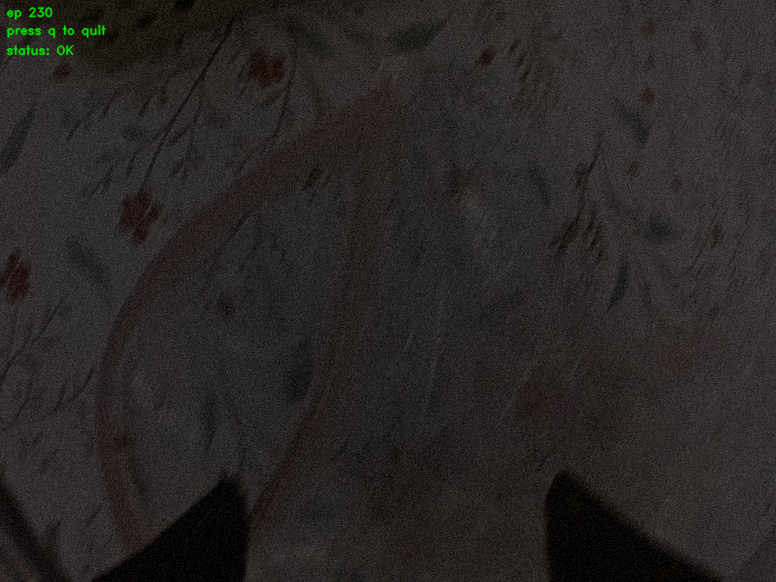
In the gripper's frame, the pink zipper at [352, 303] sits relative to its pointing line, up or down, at 1.8 centimetres up.
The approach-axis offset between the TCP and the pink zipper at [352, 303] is 7.1 centimetres.
